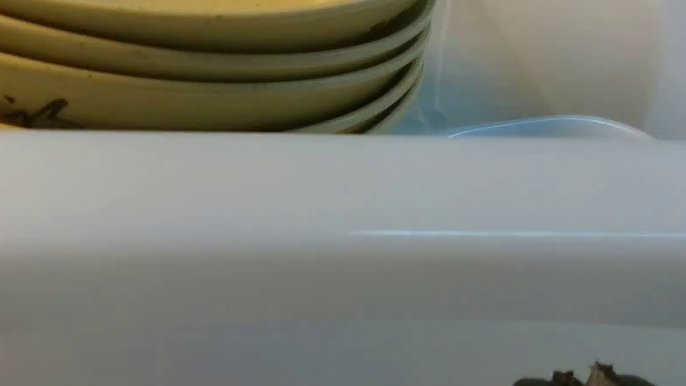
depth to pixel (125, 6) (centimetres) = 17.9
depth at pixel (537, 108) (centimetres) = 46.1
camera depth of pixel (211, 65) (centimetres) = 18.7
